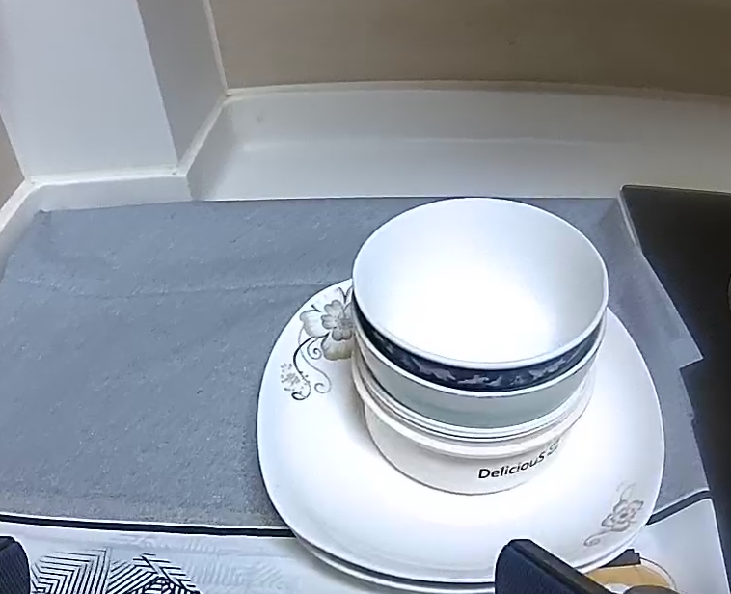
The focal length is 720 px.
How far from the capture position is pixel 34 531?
37.1 centimetres

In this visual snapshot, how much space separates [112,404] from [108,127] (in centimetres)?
24.0

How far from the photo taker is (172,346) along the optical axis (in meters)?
0.480

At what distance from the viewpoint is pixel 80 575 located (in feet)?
1.149

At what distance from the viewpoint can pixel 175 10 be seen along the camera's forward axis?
55.1 cm

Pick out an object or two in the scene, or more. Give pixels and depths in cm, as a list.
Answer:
- grey mat (115,364): 46.9 cm

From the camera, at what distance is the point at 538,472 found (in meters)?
0.372

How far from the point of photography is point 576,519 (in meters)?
0.350

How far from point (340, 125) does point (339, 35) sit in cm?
8.8

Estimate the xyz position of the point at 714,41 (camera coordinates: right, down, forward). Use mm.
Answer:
(334, -246, 595)

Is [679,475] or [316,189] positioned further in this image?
[316,189]

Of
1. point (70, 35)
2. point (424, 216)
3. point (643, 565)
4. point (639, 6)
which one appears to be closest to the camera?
point (643, 565)

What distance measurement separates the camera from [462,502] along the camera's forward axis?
14.34 inches

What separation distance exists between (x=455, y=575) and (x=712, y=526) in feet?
0.498

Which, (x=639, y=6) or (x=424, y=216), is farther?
(x=639, y=6)

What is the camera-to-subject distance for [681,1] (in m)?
0.577

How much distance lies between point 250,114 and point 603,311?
438mm

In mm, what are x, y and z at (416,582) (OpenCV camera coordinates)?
(27, 138, 331)
